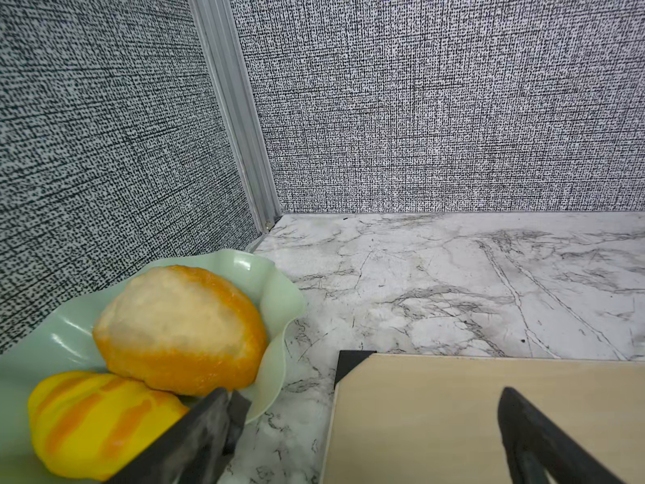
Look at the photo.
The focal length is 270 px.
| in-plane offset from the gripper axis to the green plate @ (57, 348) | 24.8 cm left; 8.4 cm down |
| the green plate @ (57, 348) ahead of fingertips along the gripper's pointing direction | 10.2 cm |
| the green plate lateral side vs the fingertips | left |
